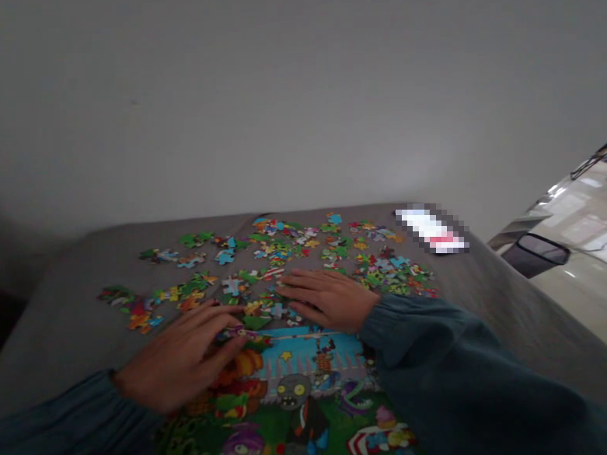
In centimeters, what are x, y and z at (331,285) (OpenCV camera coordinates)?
(3.8, 10.0, 31.6)

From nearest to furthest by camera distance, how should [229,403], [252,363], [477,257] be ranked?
1. [229,403]
2. [252,363]
3. [477,257]

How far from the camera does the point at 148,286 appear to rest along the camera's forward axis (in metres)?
0.343

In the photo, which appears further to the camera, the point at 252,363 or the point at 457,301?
the point at 457,301

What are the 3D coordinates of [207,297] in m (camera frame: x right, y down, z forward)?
(-0.124, 0.123, 0.333)

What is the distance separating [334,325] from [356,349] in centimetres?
5.2

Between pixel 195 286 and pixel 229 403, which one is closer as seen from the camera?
pixel 229 403

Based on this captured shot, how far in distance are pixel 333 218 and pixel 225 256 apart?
0.223 metres

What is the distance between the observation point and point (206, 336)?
24.1 cm

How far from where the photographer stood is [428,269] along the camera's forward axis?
404 mm

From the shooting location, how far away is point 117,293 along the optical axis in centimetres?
33.0

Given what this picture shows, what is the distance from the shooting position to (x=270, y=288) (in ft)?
1.162

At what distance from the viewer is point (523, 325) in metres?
0.323

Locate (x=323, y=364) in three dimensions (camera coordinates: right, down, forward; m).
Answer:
(0.023, 0.206, 0.272)

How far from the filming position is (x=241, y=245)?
0.417 meters

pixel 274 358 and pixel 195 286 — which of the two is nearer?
pixel 274 358

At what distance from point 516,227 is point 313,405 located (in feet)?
4.790

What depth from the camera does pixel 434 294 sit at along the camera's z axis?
363 millimetres

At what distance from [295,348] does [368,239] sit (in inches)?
10.49

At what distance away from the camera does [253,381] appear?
25.5 cm

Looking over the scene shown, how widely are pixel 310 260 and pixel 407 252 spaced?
177 millimetres

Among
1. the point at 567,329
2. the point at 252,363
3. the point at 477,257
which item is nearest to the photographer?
the point at 252,363

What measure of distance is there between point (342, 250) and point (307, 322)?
0.551 ft
